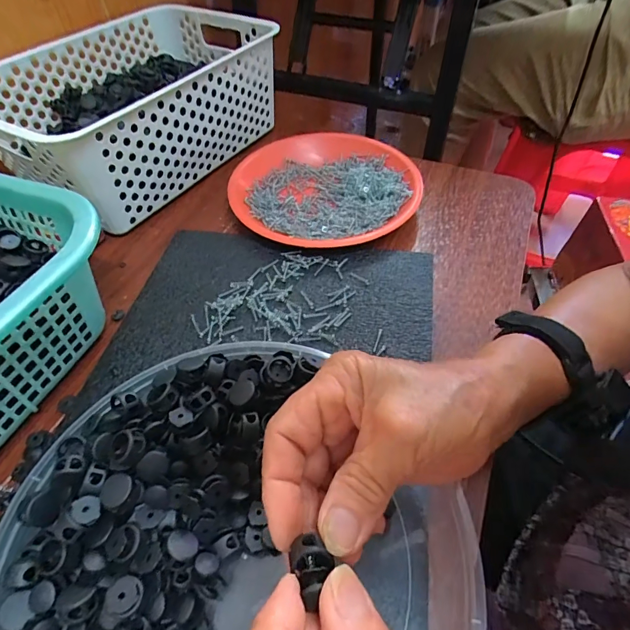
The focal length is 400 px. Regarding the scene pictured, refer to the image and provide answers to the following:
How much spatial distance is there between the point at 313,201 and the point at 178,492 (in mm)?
307

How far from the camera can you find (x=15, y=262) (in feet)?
0.922

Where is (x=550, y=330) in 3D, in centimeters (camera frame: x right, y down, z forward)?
(13.7, 0.9, 23.4)

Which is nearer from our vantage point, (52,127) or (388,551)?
(388,551)

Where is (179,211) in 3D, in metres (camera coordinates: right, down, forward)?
(-0.146, -0.111, 0.433)

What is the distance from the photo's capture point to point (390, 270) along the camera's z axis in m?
0.359

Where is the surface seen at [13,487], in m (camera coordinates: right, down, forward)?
(-0.193, 0.110, 0.258)

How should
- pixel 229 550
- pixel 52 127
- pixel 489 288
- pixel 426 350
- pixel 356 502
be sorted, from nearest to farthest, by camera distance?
pixel 356 502
pixel 229 550
pixel 426 350
pixel 489 288
pixel 52 127

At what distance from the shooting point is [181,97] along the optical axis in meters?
0.376

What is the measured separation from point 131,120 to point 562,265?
0.630m

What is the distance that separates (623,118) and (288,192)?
596mm

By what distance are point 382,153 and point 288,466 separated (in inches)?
15.02

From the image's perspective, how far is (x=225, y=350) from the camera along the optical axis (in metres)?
0.272

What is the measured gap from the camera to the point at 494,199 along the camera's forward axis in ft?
1.412

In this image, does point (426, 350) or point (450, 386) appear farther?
point (426, 350)

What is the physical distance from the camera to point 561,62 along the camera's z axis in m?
0.671

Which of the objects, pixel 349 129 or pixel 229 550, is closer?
pixel 229 550

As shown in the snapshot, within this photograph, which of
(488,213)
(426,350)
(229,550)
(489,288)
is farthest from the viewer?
(488,213)

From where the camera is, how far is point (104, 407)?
9.57 inches

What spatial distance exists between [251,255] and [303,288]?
6.7 cm

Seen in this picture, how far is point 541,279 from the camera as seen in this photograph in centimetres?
66.4

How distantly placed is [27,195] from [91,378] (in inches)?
5.49

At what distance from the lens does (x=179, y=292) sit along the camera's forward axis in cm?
35.1
